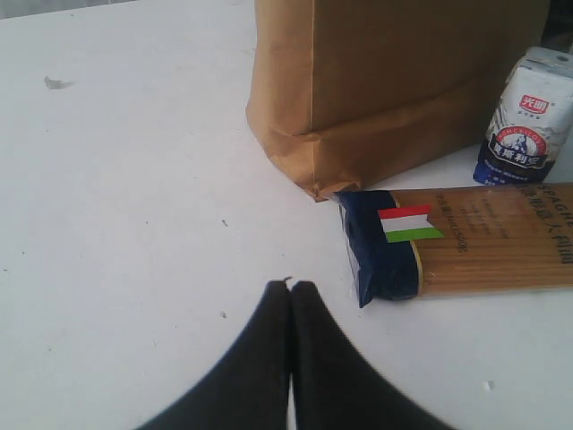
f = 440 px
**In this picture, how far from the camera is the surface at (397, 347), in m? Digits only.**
0.255

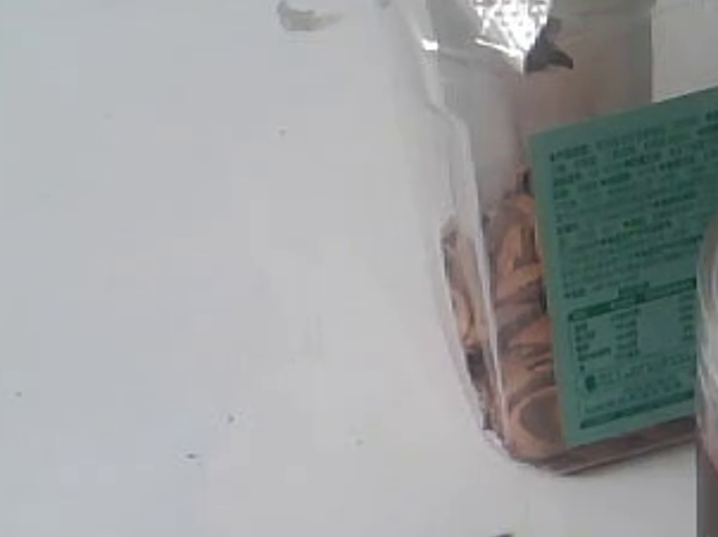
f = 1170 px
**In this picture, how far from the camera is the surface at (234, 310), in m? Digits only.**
0.383

